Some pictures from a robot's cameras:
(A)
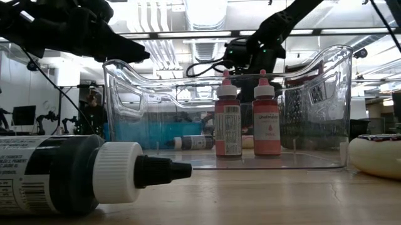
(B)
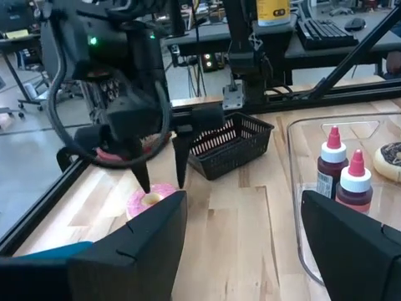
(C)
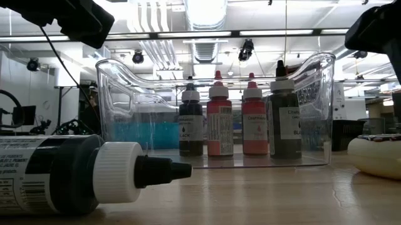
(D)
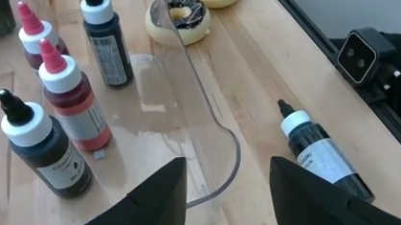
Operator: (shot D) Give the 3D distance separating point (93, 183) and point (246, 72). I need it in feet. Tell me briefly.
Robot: Roughly 0.7 feet in a straight line.
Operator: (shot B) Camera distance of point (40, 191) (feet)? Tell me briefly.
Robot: Point (40, 191) sits about 7.3 feet away.
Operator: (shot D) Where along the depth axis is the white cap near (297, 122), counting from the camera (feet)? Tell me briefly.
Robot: Close to 0.9 feet.
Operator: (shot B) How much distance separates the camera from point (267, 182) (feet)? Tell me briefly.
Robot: About 1.4 feet.
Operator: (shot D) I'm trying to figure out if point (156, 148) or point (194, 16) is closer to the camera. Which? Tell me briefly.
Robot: Point (156, 148) is closer to the camera.
